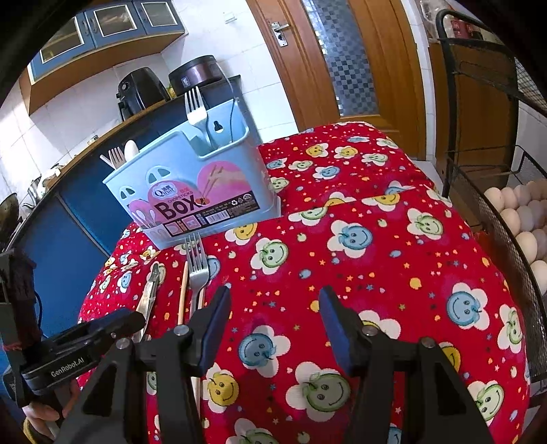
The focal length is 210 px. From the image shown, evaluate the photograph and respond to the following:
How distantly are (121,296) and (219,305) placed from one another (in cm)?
23.7

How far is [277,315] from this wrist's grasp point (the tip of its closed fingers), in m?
0.031

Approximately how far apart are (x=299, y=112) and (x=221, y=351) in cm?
137.3

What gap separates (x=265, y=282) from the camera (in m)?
0.176

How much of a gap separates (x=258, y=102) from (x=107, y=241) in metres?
1.230

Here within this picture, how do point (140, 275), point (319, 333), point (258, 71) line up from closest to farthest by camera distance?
point (319, 333) < point (140, 275) < point (258, 71)

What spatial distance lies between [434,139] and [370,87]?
0.526m

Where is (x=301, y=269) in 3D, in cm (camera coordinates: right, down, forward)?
(2.2, 2.6, 17.1)

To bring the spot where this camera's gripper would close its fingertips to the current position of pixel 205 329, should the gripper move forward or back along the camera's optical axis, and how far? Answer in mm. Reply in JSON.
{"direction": "back", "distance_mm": 50}

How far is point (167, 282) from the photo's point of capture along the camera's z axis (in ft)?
0.706

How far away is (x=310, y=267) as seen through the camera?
0.554 ft

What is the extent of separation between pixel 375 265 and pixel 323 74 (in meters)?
1.268

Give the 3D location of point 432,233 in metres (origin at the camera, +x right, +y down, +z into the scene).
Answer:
(0.139, -0.003, 0.146)

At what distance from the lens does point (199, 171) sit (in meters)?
0.187

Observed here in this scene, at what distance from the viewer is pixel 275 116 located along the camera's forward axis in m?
1.265

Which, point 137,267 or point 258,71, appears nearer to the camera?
point 137,267

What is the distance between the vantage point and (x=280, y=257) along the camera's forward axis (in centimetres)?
18.7

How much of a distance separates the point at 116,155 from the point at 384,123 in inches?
53.31

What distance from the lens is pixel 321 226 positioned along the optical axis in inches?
7.46

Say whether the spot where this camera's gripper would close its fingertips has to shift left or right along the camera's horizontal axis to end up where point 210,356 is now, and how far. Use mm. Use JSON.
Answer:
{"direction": "left", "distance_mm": 27}

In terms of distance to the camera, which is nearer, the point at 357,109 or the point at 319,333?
the point at 319,333

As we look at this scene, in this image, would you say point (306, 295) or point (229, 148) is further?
point (229, 148)

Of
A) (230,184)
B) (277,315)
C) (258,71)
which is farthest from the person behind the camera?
(258,71)

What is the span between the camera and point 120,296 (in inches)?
9.15

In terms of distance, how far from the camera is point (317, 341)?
0.125 m

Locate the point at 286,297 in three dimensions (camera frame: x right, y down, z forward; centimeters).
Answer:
(0.9, 4.7, 15.9)

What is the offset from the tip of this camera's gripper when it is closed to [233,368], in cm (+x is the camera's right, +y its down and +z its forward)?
(-3.1, 5.9, 0.1)
